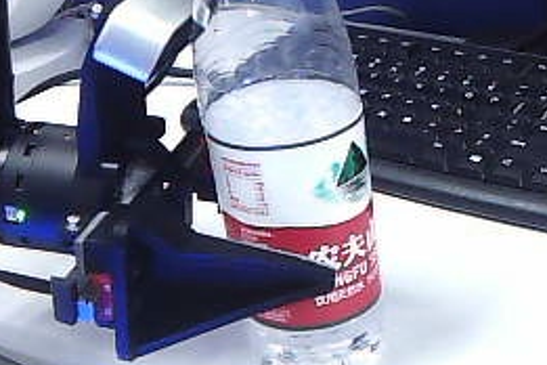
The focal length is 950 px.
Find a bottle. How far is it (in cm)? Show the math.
Location: (273, 68)
Edges: (207, 138), (362, 109)
Size in pixels = sqrt((362 - 207)^2 + (138 - 109)^2) = 158 px
Physical size: about 6.0 cm
Depth = focal length * physical size / size in pixels = 950 * 6.0 / 158 = 36.1 cm
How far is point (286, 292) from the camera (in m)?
0.374
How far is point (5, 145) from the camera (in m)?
0.398
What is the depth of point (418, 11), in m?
0.822
